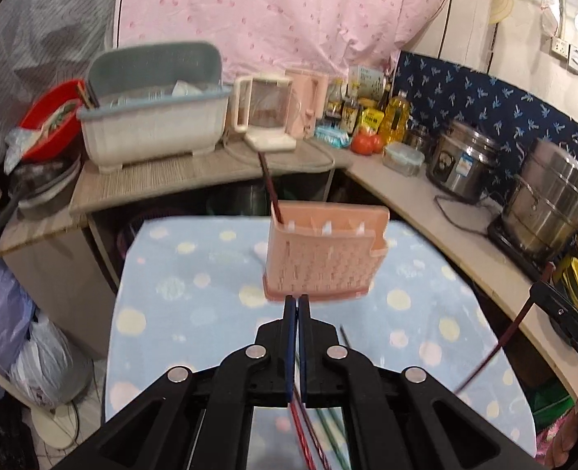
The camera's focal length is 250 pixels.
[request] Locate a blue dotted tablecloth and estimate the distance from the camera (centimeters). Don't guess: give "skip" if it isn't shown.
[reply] (198,282), 40 cm
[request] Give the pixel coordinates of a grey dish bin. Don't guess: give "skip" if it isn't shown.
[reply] (153,122)
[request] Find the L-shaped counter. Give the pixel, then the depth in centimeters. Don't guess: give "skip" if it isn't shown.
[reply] (379,171), 81 cm
